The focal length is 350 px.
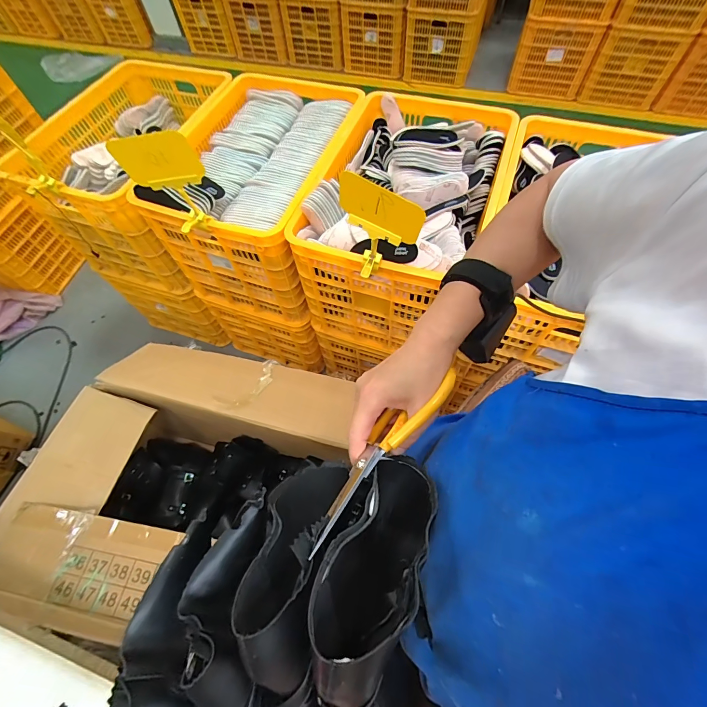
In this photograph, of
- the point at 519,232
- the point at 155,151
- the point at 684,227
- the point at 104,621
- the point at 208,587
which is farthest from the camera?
the point at 155,151

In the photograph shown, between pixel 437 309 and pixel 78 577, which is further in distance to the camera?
pixel 78 577

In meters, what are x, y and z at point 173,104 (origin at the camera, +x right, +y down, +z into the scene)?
(-0.637, -0.880, 1.251)

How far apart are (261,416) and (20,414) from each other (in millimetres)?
1357

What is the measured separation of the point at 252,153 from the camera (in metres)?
0.991

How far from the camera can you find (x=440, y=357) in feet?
0.970

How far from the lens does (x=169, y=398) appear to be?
692mm

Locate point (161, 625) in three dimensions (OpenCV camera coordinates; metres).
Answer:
(-0.136, 0.193, 0.251)

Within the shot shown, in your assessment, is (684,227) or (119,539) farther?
(119,539)

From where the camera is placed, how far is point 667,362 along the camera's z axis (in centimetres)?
14.7

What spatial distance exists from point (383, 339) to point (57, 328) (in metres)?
1.550

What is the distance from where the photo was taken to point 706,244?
15.4 centimetres

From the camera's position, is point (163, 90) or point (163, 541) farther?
point (163, 90)

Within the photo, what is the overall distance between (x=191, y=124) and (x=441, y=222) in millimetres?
950

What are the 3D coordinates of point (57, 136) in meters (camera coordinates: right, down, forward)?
(-0.989, -0.724, 1.181)

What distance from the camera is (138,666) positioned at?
23.0 centimetres

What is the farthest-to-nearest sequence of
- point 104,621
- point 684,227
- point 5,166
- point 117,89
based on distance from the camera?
point 117,89, point 5,166, point 104,621, point 684,227

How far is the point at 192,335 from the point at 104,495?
36.82 inches

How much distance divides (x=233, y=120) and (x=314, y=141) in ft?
0.872

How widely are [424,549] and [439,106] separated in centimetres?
109.7

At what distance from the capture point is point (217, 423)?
2.598 feet

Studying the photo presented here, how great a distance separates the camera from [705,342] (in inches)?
5.41

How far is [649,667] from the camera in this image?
0.397 feet
